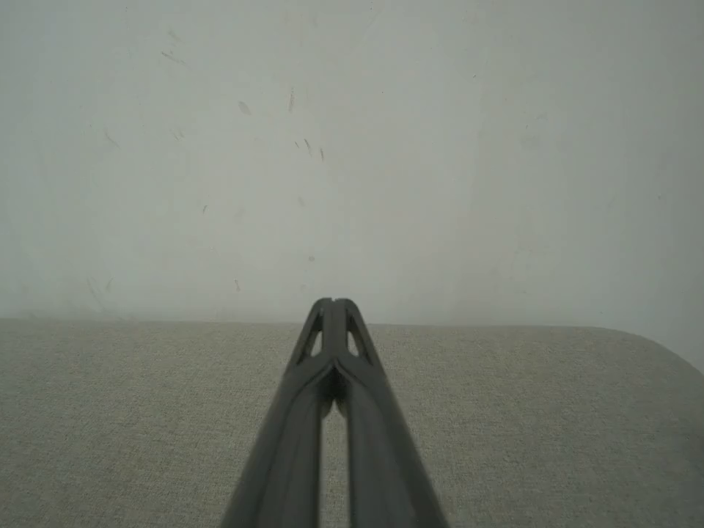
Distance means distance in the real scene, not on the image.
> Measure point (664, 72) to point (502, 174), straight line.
around 20.6 cm
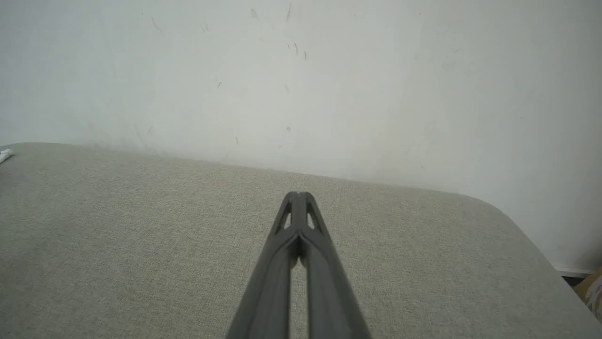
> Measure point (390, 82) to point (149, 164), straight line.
around 47.5 cm
